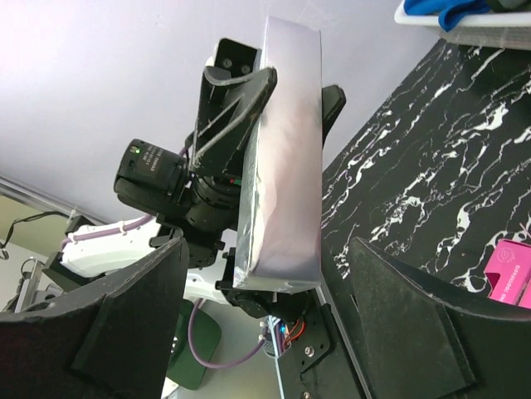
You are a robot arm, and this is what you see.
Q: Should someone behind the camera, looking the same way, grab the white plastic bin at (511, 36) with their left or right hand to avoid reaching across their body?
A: right
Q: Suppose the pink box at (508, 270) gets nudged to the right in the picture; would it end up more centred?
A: no
